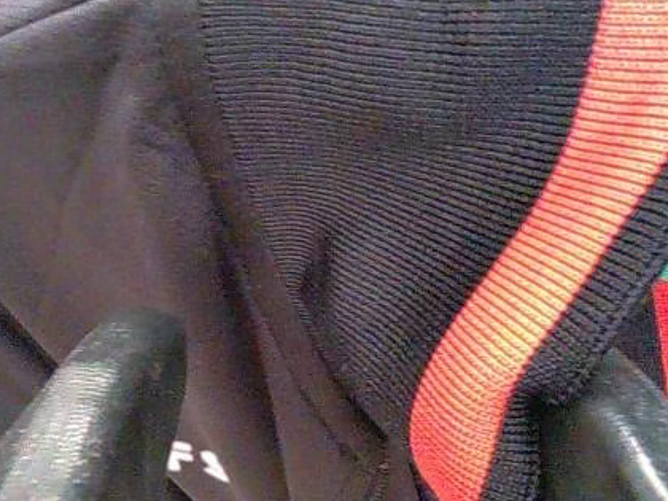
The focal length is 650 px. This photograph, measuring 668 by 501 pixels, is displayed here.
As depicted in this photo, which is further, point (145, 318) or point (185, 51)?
point (185, 51)

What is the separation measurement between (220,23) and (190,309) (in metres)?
0.062

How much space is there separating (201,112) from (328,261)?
34 millimetres

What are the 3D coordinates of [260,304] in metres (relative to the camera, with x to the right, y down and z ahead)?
(-0.015, 0.011, 0.129)

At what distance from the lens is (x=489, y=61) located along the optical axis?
83 mm

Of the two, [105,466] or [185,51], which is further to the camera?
[185,51]

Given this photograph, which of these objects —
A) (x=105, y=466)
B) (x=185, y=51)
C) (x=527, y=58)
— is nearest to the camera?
(x=105, y=466)

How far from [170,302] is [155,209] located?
0.023 metres

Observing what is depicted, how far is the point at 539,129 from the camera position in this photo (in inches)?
3.14

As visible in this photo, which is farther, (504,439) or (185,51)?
(185,51)

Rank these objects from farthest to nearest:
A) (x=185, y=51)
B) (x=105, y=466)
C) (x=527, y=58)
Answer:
(x=185, y=51), (x=527, y=58), (x=105, y=466)

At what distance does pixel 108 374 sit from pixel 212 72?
56mm

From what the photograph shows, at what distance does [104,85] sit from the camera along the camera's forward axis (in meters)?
0.123

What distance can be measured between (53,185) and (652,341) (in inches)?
5.15

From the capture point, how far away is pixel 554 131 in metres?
0.079

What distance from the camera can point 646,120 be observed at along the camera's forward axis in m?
0.072

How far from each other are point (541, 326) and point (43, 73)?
0.109 meters

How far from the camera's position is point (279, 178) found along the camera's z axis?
109 mm

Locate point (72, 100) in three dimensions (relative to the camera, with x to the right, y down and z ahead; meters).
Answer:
(-0.053, -0.030, 0.130)

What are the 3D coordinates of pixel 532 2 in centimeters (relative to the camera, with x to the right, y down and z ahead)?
(2.3, -2.9, 8.0)

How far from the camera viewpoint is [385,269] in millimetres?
96

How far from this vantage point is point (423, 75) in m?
0.088

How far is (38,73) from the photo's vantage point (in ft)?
0.426
